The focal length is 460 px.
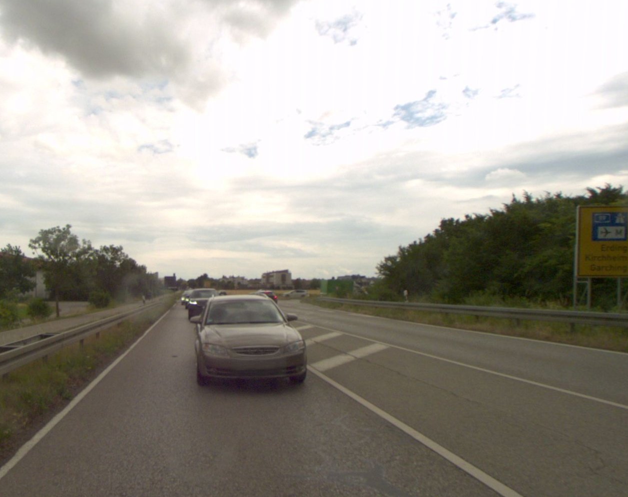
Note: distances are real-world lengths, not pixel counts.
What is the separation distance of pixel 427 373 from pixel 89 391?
20.2 ft

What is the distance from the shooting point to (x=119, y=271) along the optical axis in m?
60.8

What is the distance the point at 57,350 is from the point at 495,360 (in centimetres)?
915

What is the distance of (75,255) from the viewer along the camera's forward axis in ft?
100

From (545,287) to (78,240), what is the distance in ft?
90.0

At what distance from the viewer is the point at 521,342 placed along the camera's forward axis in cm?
1432

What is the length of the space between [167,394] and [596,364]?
337 inches

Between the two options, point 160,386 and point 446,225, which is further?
point 446,225

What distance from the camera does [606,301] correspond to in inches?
930

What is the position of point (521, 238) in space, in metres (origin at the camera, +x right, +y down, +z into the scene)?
(10.64, -0.35, 29.37)

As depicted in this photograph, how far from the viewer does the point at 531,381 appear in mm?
8608

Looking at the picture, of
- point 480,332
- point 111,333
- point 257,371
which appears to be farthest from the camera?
point 480,332

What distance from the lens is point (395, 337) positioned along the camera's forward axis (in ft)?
51.2

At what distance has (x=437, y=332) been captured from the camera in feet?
55.7

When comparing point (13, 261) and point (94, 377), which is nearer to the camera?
point (94, 377)

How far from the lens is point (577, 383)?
28.3 feet

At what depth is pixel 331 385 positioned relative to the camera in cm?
779

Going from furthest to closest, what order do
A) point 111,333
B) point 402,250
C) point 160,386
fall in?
point 402,250 > point 111,333 > point 160,386

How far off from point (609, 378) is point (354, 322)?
12.7m

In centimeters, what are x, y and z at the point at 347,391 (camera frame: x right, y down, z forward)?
(46, 224, 735)

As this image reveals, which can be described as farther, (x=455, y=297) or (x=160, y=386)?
(x=455, y=297)

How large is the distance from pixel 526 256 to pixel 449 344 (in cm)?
1755

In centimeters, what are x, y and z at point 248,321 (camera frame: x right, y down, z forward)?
(-133, 143, 900)
